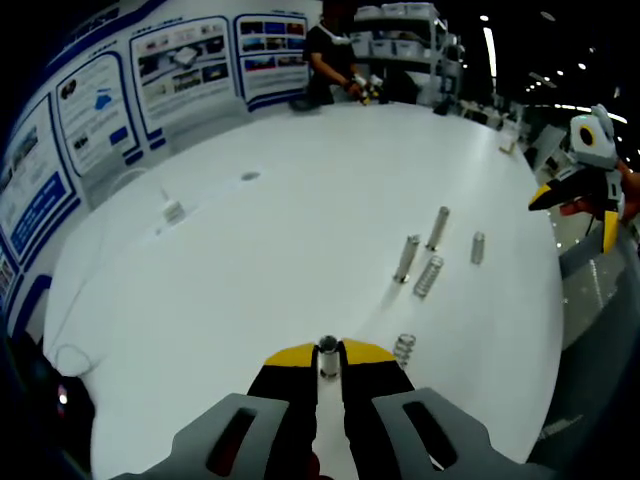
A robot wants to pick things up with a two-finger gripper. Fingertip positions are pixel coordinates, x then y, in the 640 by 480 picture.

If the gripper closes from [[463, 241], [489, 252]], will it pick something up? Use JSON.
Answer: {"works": true}

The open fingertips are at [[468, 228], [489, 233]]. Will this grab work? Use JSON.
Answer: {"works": false, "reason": "misses"}

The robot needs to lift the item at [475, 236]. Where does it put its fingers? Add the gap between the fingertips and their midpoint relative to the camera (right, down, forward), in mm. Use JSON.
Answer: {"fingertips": [[464, 244], [489, 255]], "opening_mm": 41, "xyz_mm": [201, 6, 225]}

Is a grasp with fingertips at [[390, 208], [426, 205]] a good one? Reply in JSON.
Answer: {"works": false, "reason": "misses"}

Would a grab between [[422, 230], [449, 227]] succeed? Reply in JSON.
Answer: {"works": true}

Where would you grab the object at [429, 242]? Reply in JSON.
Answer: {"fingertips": [[431, 221], [444, 240]]}

